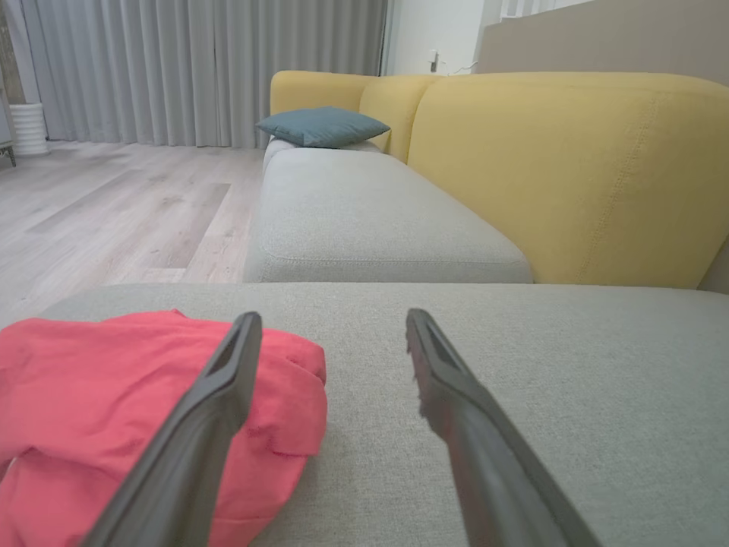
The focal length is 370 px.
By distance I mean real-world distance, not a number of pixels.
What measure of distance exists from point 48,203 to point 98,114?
1964mm

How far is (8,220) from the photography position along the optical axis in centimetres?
146.7

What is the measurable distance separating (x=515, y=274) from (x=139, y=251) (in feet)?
4.209

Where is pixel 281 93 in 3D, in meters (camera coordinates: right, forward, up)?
(-0.598, 2.664, 1.293)

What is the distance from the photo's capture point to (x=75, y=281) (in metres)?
1.099

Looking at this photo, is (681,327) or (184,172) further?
(184,172)

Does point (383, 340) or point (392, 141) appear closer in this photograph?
point (383, 340)

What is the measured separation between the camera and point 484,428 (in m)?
0.067

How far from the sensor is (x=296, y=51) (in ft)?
10.804

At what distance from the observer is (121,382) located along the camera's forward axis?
188 mm

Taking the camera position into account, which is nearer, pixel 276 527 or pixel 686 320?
pixel 276 527

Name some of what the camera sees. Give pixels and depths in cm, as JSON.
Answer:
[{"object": "blue pillow", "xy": [320, 125], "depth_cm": 166.9}]

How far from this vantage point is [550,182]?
0.781 meters

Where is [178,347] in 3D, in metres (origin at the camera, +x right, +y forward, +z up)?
(-0.107, 0.203, -0.042)

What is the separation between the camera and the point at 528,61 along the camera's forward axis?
139.8 cm

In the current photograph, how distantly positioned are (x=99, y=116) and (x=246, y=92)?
133.5 centimetres

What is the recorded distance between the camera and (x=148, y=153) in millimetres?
2959

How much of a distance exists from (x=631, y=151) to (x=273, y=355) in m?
0.687
